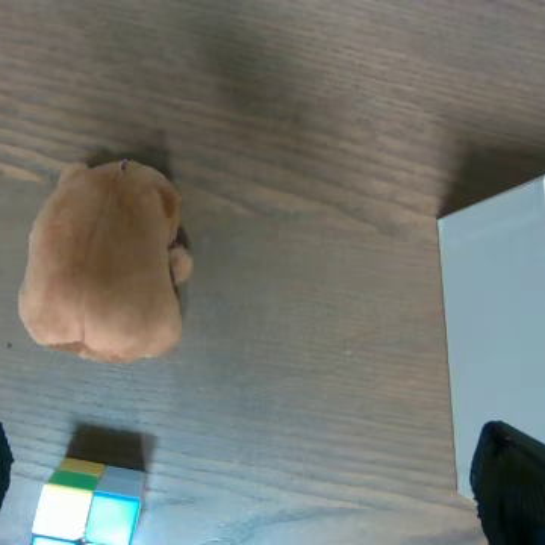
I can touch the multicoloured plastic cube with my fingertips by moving 75 mm left, 146 mm down and 105 mm forward.
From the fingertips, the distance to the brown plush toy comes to 154 mm.
